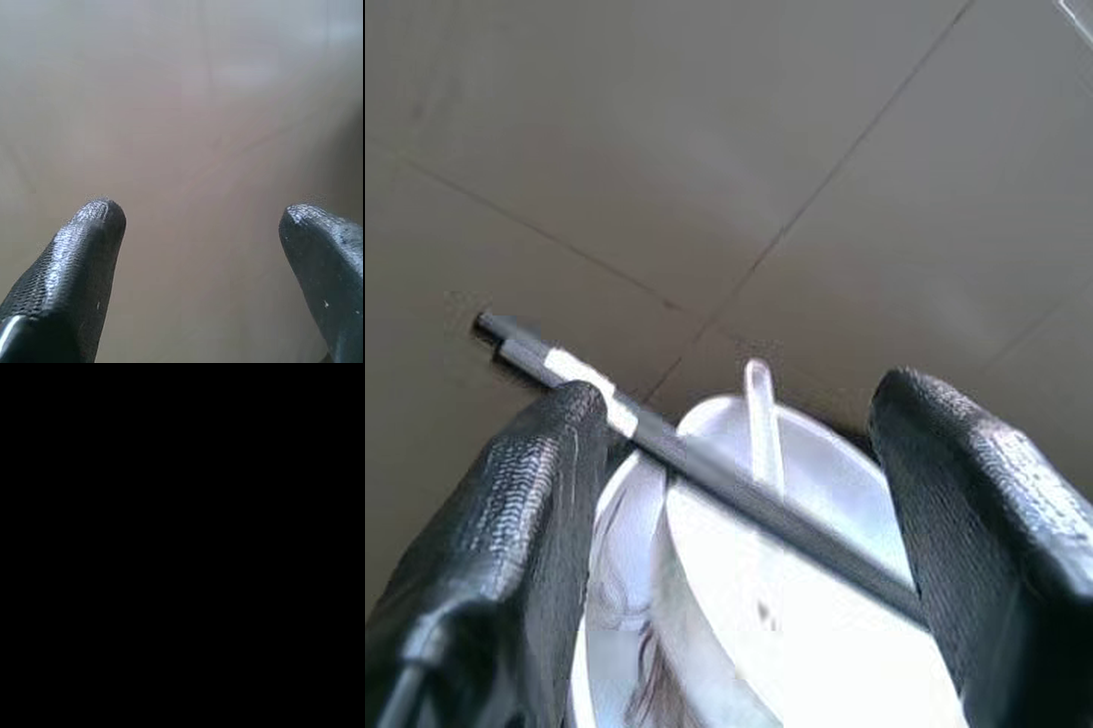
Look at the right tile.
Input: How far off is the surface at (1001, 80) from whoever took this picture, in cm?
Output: Around 34.7 cm.
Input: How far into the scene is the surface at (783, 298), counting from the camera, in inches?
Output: Around 16.5 in.
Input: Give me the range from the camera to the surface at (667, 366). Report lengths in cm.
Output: Around 44.2 cm.
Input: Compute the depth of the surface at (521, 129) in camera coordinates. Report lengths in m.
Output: Around 0.321 m.
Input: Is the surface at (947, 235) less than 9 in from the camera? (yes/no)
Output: No.
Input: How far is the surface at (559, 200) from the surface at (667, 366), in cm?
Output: Around 14.3 cm.
